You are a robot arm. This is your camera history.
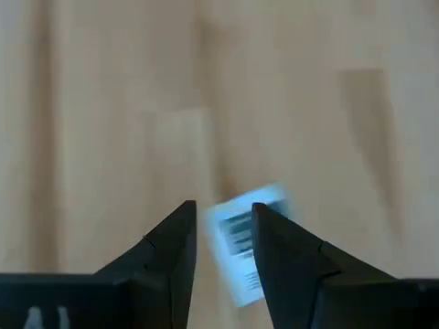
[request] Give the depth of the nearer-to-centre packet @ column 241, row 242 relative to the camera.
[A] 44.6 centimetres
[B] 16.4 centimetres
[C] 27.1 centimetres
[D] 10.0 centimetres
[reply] [B]
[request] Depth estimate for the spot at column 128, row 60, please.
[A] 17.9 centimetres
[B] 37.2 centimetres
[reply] [A]
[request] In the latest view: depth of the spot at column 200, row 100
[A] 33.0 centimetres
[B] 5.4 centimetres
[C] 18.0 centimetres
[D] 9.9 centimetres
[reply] [C]
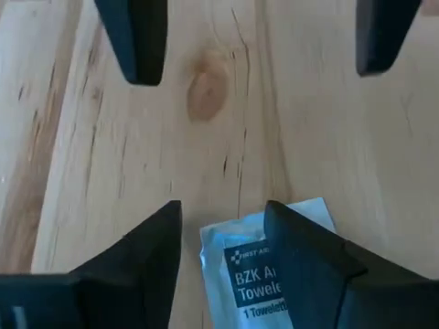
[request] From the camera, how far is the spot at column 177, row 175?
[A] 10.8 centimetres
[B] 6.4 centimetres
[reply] [A]
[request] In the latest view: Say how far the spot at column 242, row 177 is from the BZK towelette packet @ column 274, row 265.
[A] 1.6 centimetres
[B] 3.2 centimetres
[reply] [B]
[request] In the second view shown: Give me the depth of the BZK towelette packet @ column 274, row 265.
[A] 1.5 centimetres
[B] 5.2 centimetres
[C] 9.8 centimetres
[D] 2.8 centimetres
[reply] [C]
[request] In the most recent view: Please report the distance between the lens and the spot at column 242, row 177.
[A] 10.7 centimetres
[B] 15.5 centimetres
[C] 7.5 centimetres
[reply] [A]
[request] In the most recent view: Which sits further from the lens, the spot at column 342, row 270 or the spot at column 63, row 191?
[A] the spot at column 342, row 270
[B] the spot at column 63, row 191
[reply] [B]
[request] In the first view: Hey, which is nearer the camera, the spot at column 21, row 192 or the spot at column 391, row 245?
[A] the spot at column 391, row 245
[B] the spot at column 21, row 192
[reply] [B]
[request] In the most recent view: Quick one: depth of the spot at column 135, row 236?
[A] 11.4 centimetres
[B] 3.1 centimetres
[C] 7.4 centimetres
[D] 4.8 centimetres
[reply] [C]
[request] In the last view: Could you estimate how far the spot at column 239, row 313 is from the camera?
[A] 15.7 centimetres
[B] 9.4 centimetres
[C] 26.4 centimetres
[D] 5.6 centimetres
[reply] [B]
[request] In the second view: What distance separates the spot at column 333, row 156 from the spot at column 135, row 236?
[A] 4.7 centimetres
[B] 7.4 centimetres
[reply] [B]
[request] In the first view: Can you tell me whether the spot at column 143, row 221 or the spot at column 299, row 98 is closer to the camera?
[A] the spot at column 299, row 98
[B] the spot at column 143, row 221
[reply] [B]
